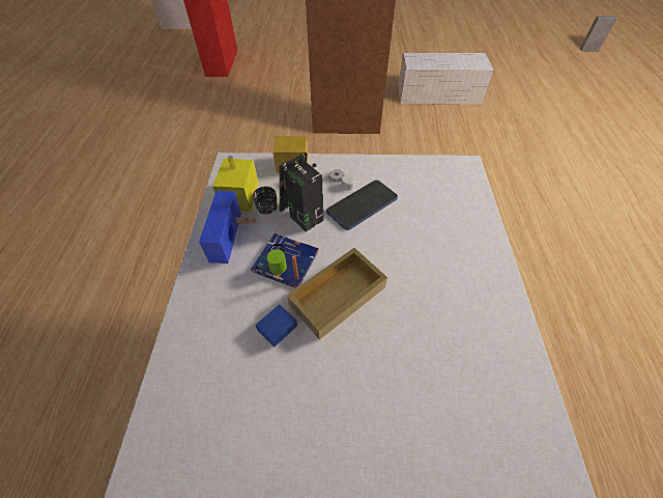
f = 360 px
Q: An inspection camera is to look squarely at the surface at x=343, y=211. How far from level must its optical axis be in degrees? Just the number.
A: 90
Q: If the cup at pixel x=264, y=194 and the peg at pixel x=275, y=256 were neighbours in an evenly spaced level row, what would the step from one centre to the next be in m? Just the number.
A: 0.17
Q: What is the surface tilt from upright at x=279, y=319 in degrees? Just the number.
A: 90
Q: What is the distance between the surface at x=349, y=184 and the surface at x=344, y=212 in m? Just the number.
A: 0.08
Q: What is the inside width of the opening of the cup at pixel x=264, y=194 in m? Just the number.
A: 0.05
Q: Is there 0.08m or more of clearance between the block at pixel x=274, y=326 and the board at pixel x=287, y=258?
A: No
